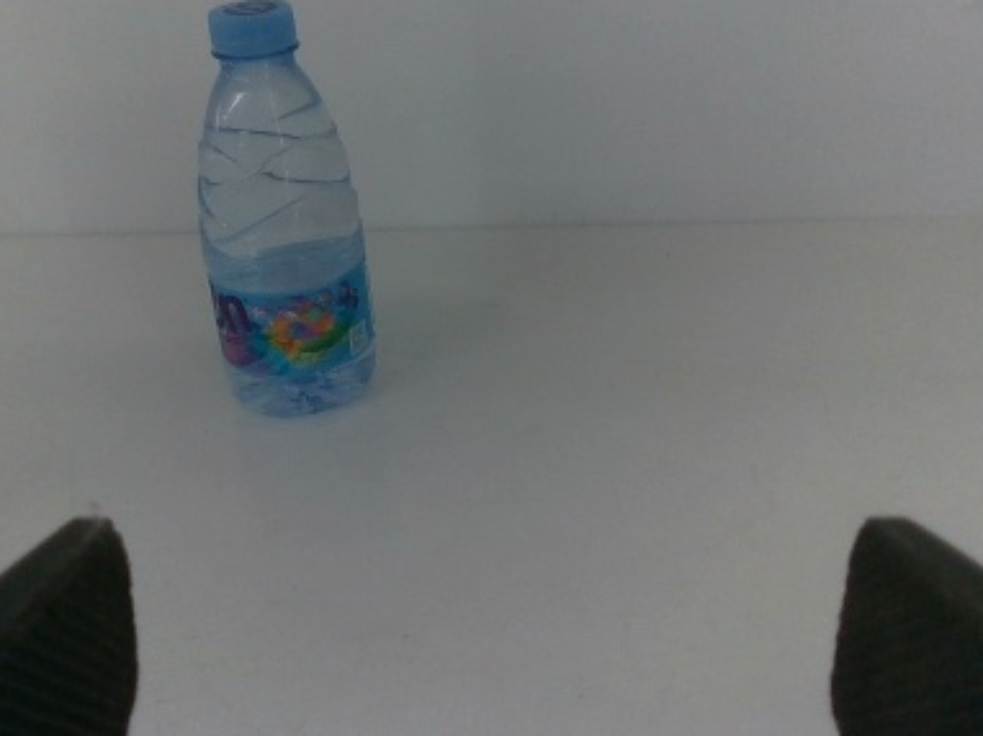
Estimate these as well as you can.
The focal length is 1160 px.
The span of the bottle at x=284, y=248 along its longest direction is 0.166 m.
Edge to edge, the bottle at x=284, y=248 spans 0.061 m.
